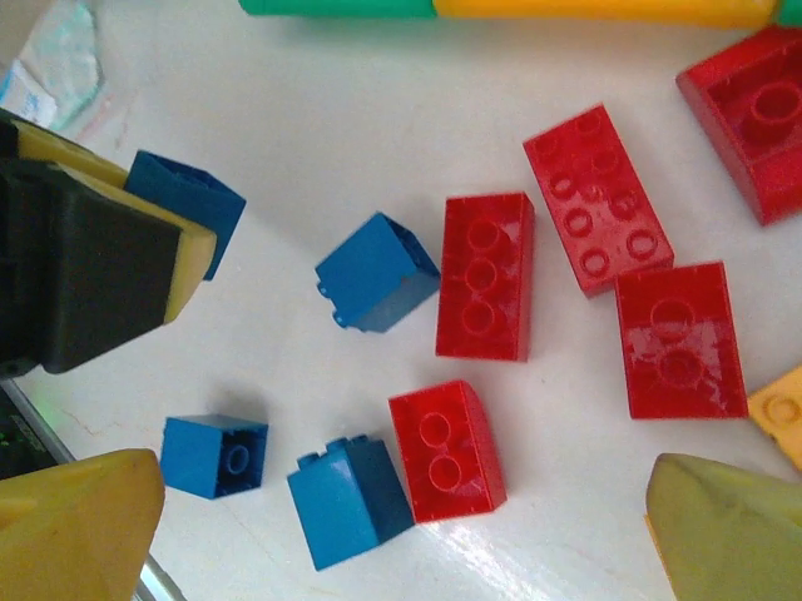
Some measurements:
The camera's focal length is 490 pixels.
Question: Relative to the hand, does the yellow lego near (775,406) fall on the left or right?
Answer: Right.

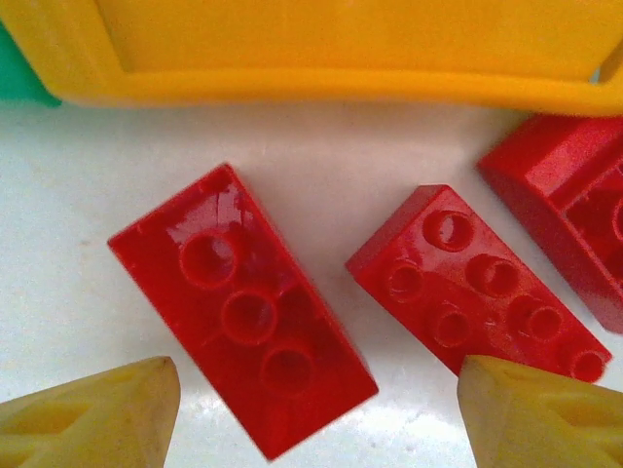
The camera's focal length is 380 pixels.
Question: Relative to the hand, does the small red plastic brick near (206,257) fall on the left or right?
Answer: Left.

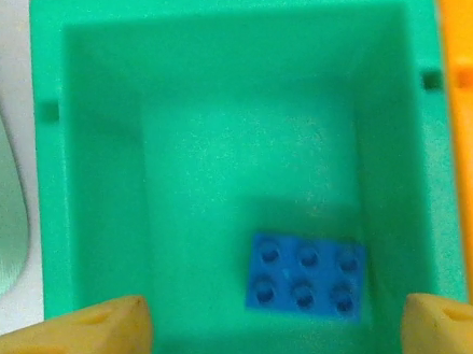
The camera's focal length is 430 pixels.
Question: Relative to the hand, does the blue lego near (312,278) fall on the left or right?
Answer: Right.

